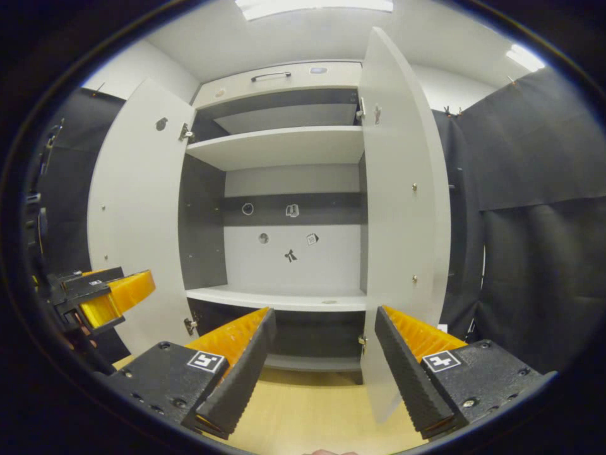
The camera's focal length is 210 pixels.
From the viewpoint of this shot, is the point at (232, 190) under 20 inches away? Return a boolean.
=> false
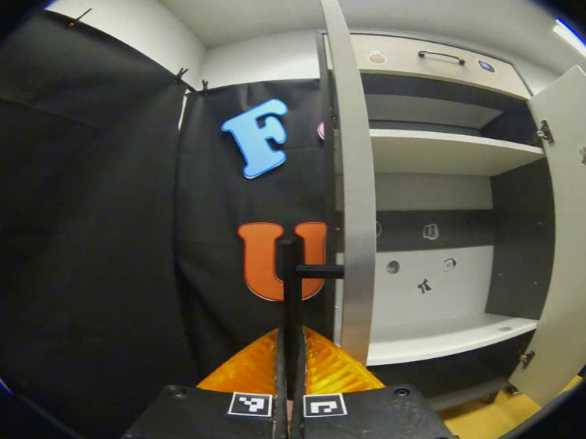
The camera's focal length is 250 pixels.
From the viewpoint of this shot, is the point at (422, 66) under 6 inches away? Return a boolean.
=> false
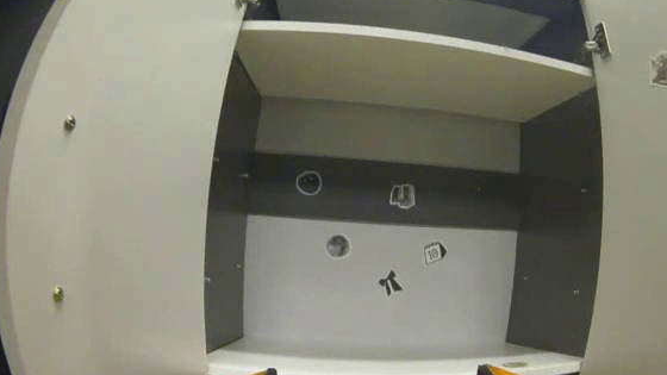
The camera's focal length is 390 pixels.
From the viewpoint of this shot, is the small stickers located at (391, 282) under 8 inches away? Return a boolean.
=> false
